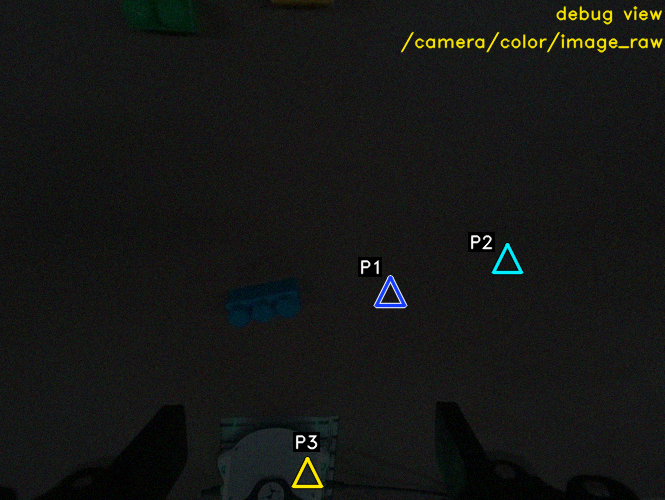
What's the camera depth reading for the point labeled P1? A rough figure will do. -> Approximately 60 cm.
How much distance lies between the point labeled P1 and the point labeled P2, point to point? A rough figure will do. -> Looks like 17 cm.
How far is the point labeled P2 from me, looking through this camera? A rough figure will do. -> It's 60 cm away.
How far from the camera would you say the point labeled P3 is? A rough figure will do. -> Approximately 67 cm.
